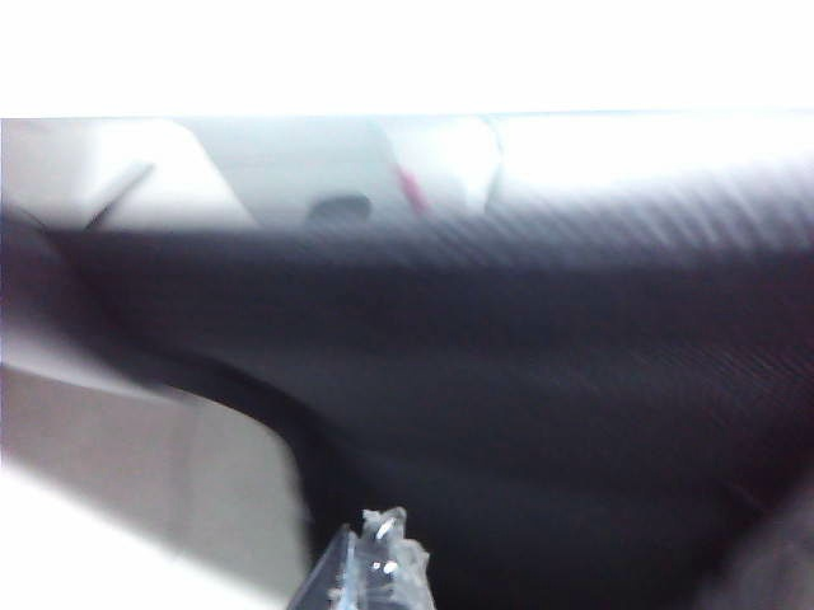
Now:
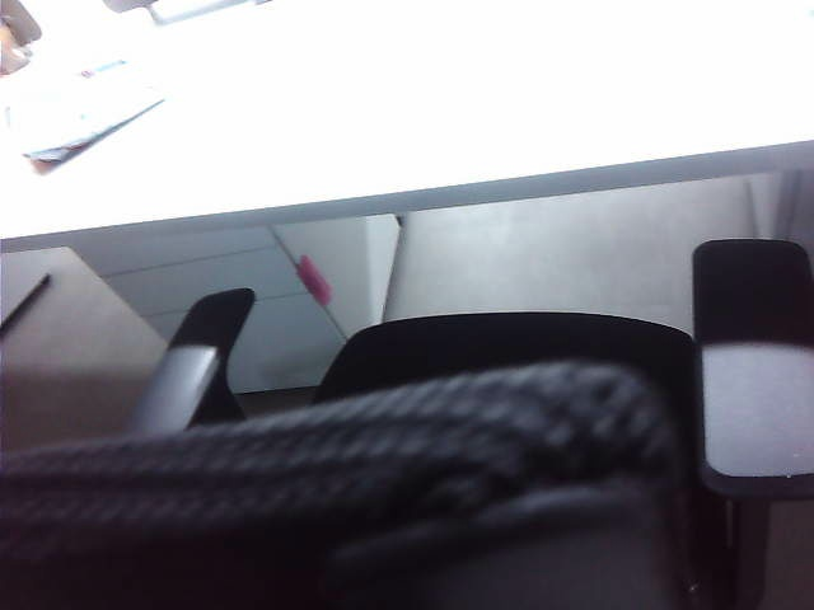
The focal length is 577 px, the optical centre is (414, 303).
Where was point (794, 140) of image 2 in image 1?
out of view
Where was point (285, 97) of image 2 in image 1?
out of view
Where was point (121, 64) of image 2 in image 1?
out of view
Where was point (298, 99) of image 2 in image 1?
out of view
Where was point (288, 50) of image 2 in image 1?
out of view
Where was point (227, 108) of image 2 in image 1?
out of view
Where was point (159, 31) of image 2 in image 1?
out of view
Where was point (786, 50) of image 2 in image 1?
out of view
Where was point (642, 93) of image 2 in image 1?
out of view
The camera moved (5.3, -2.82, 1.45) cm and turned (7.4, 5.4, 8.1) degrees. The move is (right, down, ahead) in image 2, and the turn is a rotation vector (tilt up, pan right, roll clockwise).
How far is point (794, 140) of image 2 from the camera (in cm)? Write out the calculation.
Match in image 1: out of view, so can't triangulate
Depth ~ 39.2 cm
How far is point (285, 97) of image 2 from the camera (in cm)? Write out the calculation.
Match in image 1: out of view, so can't triangulate
Depth ~ 67.2 cm
